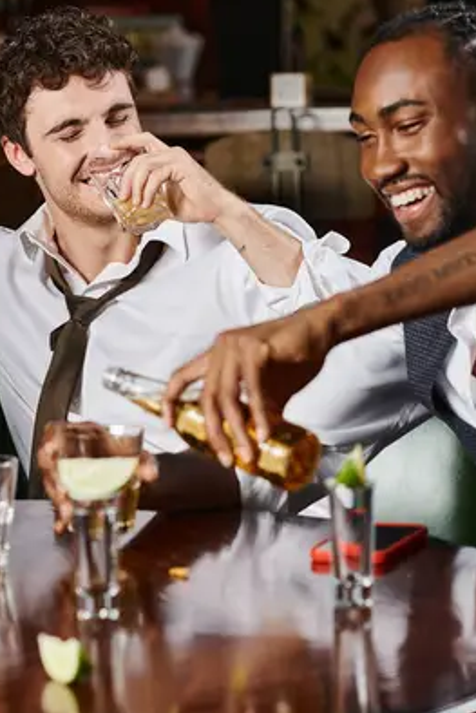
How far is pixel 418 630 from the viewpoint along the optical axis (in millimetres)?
1701

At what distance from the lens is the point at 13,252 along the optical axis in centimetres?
300

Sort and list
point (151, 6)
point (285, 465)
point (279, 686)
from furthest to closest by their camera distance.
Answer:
point (151, 6), point (285, 465), point (279, 686)

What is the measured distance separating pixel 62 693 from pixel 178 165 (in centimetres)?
136

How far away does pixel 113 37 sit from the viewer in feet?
9.67

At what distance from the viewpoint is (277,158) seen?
5295 mm

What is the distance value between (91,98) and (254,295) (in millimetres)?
427

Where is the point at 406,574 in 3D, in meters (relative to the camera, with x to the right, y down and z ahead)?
(0.17, 0.23, 1.91)

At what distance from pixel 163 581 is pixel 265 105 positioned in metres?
3.82

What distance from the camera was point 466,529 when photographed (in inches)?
109

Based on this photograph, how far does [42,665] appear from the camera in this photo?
162 centimetres

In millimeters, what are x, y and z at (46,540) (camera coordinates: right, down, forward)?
(-219, 209, 2097)

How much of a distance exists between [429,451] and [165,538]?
0.76 metres

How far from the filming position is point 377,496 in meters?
2.81

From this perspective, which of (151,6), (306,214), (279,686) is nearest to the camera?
(279,686)

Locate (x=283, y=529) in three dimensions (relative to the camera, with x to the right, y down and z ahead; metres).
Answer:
(0.05, 0.20, 2.13)

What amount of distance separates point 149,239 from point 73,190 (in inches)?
6.7

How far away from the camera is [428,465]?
9.10 feet

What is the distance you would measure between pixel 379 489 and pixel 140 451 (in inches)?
35.7

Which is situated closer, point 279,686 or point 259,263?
point 279,686

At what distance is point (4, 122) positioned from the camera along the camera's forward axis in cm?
307

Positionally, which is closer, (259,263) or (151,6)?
(259,263)

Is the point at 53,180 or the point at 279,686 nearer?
the point at 279,686
